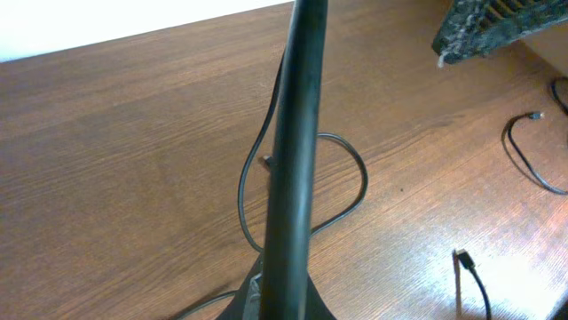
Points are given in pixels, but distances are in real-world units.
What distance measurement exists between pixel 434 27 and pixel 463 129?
313 mm

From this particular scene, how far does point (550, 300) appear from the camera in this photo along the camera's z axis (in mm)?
409

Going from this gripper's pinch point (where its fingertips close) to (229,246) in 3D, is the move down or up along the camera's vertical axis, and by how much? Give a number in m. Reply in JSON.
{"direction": "down", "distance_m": 0.077}

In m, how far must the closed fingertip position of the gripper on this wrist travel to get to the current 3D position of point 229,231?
0.298

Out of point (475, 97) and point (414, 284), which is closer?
point (414, 284)

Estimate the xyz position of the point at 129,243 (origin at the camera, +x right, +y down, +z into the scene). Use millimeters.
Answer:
(-190, 101, 350)

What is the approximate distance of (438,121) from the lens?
54.5 centimetres

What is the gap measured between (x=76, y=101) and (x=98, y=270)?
260mm

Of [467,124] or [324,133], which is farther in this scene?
[467,124]

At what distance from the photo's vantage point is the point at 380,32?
0.653 metres

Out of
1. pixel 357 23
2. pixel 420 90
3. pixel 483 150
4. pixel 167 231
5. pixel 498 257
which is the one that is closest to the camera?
pixel 167 231

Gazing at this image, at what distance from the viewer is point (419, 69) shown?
610 millimetres

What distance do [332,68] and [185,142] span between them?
1.039 feet

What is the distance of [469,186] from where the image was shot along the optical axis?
482 mm

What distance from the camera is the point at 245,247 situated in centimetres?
37.2

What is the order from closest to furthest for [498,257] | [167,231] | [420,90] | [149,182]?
[167,231] < [149,182] < [498,257] < [420,90]

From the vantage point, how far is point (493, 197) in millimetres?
479

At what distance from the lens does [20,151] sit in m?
0.382

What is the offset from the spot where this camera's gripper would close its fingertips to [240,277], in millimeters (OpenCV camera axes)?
(-53, 110, 258)

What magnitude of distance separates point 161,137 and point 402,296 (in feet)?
1.325

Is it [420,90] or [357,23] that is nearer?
[420,90]

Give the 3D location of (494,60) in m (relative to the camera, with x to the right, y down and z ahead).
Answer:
(0.500, -0.239, 0.678)

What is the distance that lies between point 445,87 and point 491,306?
0.411 metres

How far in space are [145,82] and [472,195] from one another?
0.573m

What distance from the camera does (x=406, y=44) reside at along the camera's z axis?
0.647 meters

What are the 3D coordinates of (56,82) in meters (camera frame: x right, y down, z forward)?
(-0.356, -0.122, 0.444)

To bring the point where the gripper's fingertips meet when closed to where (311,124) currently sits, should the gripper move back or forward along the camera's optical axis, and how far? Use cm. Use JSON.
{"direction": "back", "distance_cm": 4.2}
